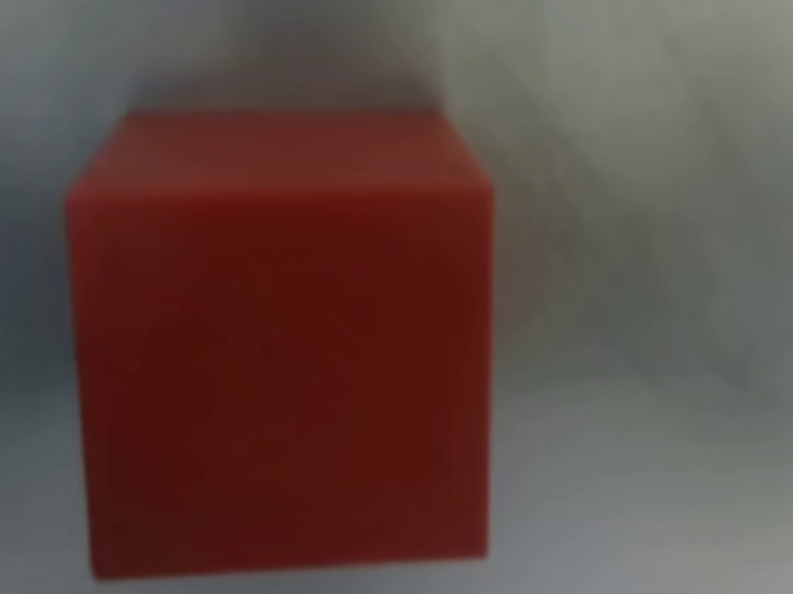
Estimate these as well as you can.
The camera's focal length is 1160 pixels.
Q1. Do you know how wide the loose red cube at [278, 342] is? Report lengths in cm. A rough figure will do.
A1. About 4cm

